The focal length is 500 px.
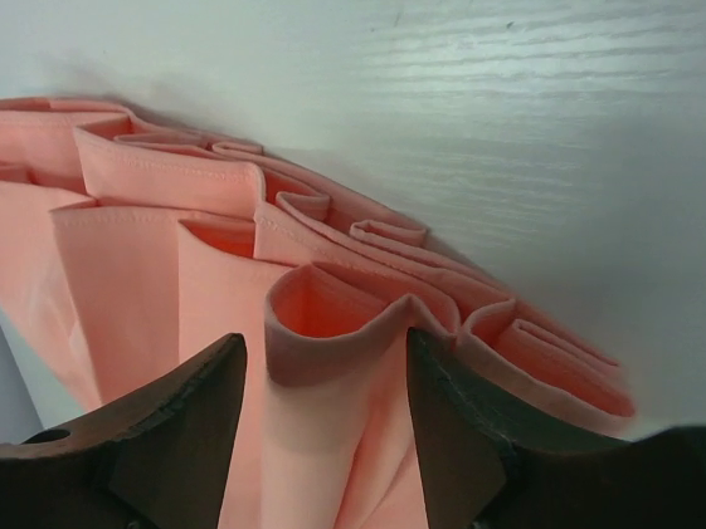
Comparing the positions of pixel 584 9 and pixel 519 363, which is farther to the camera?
pixel 519 363

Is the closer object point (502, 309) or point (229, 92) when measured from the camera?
point (502, 309)

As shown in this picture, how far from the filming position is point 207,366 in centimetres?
11.1

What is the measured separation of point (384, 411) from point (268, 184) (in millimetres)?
82

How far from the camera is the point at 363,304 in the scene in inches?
5.90

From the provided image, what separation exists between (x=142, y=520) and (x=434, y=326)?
8.5 centimetres

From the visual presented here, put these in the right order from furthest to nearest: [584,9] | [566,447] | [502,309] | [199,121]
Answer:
[199,121], [502,309], [584,9], [566,447]

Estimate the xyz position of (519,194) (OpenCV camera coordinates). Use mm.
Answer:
(41, -18, 125)

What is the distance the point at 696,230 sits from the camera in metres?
0.104

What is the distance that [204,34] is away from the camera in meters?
0.180

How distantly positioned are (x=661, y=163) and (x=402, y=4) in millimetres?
73

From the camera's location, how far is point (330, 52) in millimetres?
148

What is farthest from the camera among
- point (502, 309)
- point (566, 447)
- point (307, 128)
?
point (307, 128)

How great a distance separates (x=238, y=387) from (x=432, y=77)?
9.8cm

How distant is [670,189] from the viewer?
105mm

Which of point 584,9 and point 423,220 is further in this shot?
point 423,220

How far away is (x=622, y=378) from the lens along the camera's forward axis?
0.124 meters

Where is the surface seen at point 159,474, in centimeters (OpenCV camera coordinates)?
(-3.1, 3.4, 7.8)

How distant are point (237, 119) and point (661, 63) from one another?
0.135 m

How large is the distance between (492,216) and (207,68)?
4.81 inches

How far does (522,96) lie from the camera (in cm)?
11.7

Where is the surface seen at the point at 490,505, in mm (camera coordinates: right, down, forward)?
(18, 32, 64)

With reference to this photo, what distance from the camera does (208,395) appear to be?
0.106 meters
